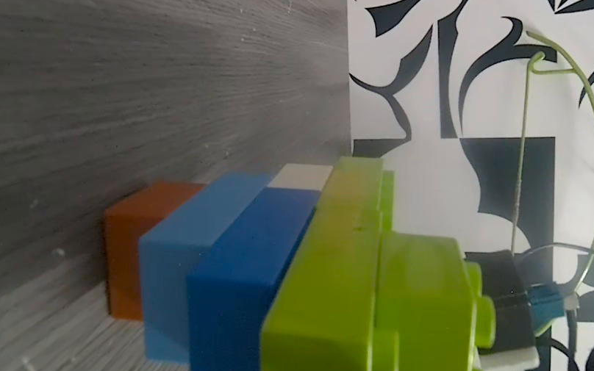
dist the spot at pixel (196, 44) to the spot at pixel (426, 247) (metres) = 0.132
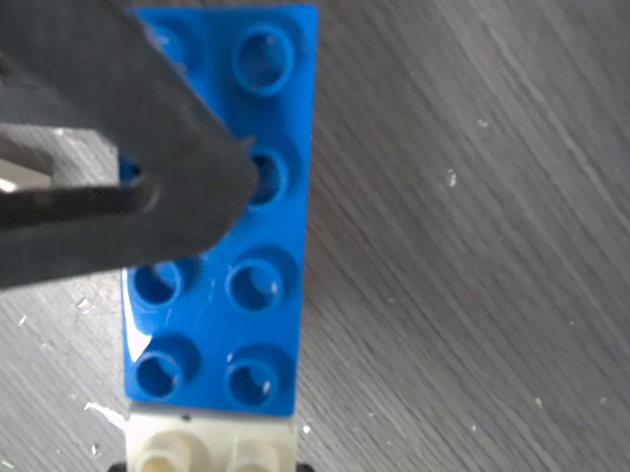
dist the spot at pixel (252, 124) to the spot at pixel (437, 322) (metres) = 0.090
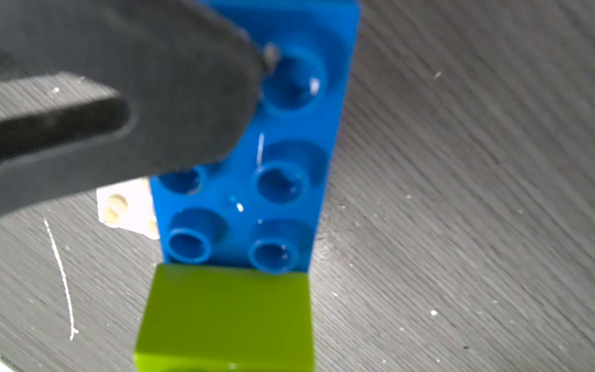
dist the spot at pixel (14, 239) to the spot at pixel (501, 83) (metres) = 0.206
